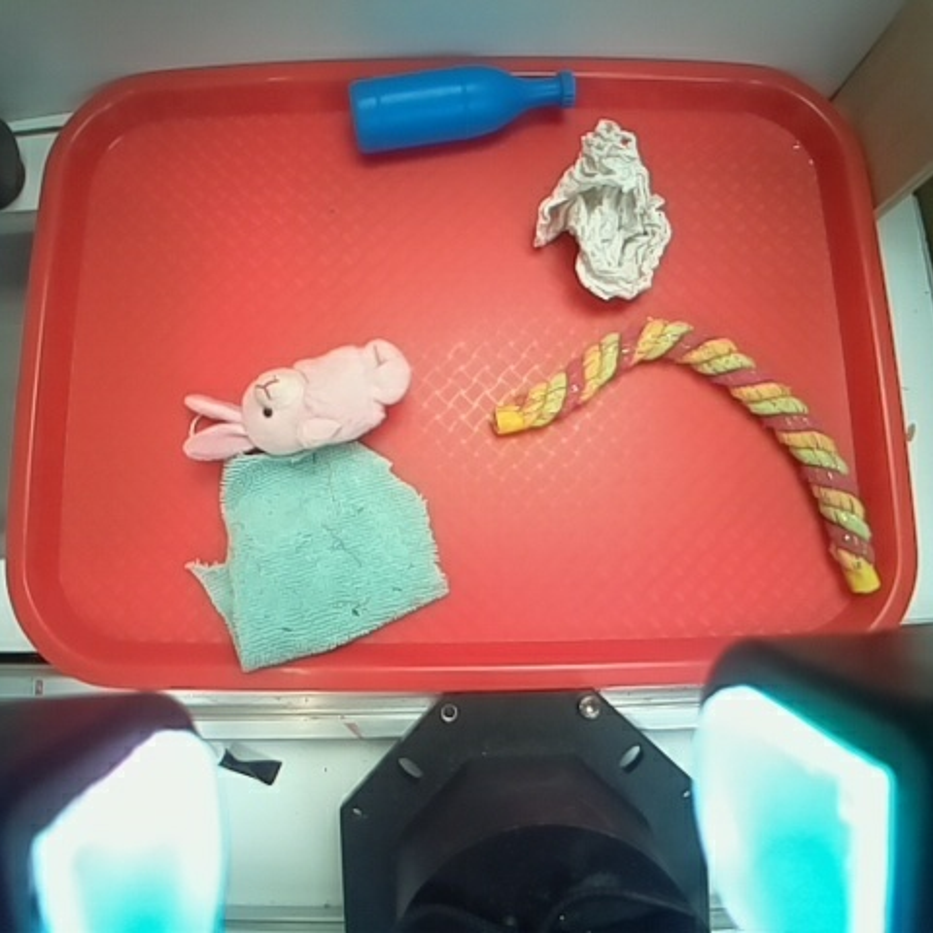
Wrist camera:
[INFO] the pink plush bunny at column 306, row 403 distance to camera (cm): 26
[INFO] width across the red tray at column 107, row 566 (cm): 25
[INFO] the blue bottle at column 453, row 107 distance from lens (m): 0.30
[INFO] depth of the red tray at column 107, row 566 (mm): 282
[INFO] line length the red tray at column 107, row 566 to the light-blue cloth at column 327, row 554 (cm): 10
